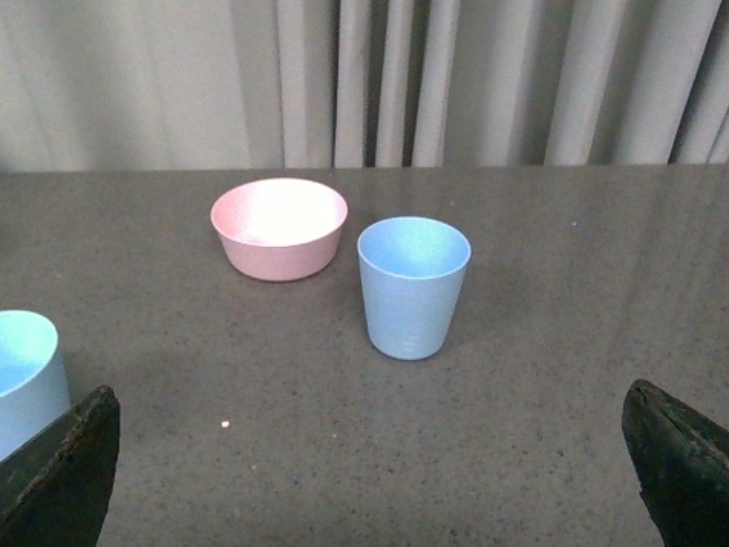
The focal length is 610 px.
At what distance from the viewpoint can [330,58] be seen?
24.93 inches

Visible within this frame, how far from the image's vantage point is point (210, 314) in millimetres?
474

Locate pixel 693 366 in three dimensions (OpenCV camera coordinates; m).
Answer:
(0.229, 0.065, 0.444)

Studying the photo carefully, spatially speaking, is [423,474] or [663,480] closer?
[663,480]

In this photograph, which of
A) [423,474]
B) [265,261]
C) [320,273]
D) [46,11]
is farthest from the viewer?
[46,11]

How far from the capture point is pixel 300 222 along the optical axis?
1.887 feet

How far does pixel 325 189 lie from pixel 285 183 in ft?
0.139

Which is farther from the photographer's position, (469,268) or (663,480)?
(469,268)

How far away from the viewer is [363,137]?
2.260ft

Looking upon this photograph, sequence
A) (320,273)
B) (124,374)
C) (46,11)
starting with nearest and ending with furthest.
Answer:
(124,374)
(320,273)
(46,11)

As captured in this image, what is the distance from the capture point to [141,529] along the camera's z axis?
1.055ft

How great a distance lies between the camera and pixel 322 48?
2.030 feet

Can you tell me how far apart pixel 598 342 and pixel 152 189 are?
468 millimetres

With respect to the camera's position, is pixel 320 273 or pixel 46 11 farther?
pixel 46 11

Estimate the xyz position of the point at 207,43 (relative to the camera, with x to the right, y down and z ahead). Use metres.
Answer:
(-0.160, -0.234, 0.605)

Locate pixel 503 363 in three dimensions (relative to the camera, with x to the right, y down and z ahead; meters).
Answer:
(0.097, 0.064, 0.439)

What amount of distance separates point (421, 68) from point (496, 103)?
0.321ft

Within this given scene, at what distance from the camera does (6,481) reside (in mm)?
72

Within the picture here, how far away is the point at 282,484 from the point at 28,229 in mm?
400

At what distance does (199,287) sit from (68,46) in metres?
0.322

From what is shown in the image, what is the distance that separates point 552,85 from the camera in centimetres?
69.8

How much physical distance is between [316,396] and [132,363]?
135 millimetres

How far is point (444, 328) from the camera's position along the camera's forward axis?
0.433 metres
